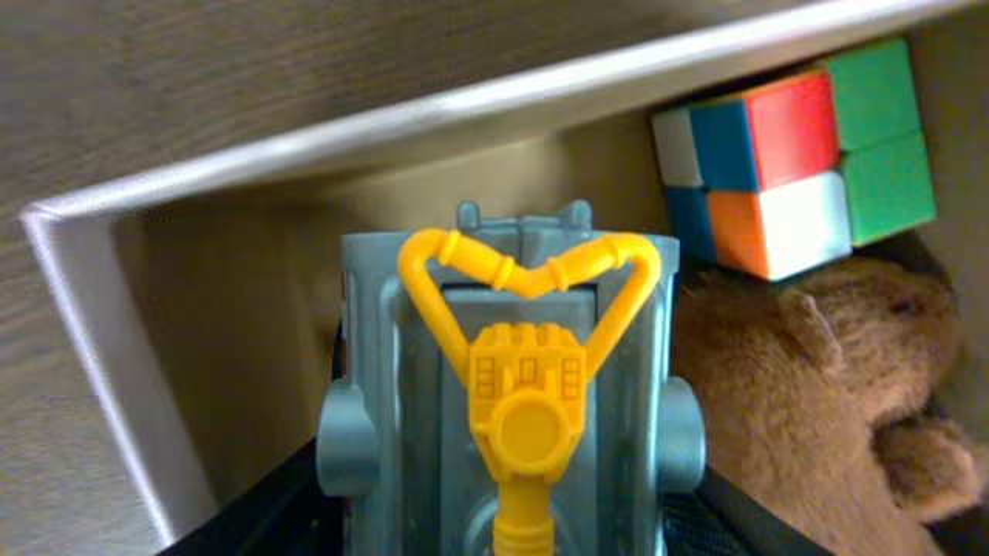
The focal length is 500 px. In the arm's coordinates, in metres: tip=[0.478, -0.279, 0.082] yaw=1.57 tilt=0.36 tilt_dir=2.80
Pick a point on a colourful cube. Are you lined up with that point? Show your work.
Colourful cube: at (876, 115)
Spot straight below the gripper: (490, 456)
Offset right in the image ~ 0.102 m
Offset up in the image ~ 0.072 m
Image right, in the arm's axes = (cos(yaw), sin(yaw)) = (cos(1.57), sin(1.57)) = (0.001, 1.000)
Image up, in the arm's axes = (-sin(yaw), cos(yaw)) = (-1.000, 0.001)
Move = offset right * image right + offset up * image up = 0.102 * (0.001, 1.000) + 0.072 * (-1.000, 0.001) = (-0.072, 0.102) m
Target = tip + move = (0.478, -0.279) + (-0.072, 0.102) = (0.406, -0.177) m
Distance to move = sqrt((-0.072)**2 + 0.102**2) = 0.125 m
Lined up (within 0.02 m)? 0.125 >= 0.02, so no
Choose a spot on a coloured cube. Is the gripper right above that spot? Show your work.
Coloured cube: at (781, 232)
Spot straight below the gripper: (490, 456)
Offset right in the image ~ 0.079 m
Offset up in the image ~ 0.042 m
Image right, in the arm's axes = (cos(yaw), sin(yaw)) = (cos(1.57), sin(1.57)) = (0.001, 1.000)
Image up, in the arm's axes = (-sin(yaw), cos(yaw)) = (-1.000, 0.001)
Move = offset right * image right + offset up * image up = 0.079 * (0.001, 1.000) + 0.042 * (-1.000, 0.001) = (-0.042, 0.079) m
Target = tip + move = (0.478, -0.279) + (-0.042, 0.079) = (0.436, -0.200) m
Distance to move = sqrt((-0.042)**2 + 0.079**2) = 0.089 m
Lined up (within 0.02 m)? 0.089 >= 0.02, so no
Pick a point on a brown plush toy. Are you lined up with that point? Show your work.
Brown plush toy: at (812, 357)
Spot straight below the gripper: (490, 456)
Offset right in the image ~ 0.084 m
Offset up in the image ~ 0.011 m
Image right, in the arm's axes = (cos(yaw), sin(yaw)) = (cos(1.57), sin(1.57)) = (0.001, 1.000)
Image up, in the arm's axes = (-sin(yaw), cos(yaw)) = (-1.000, 0.001)
Move = offset right * image right + offset up * image up = 0.084 * (0.001, 1.000) + 0.011 * (-1.000, 0.001) = (-0.011, 0.084) m
Target = tip + move = (0.478, -0.279) + (-0.011, 0.084) = (0.467, -0.195) m
Distance to move = sqrt((-0.011)**2 + 0.084**2) = 0.085 m
Lined up (within 0.02 m)? 0.085 >= 0.02, so no
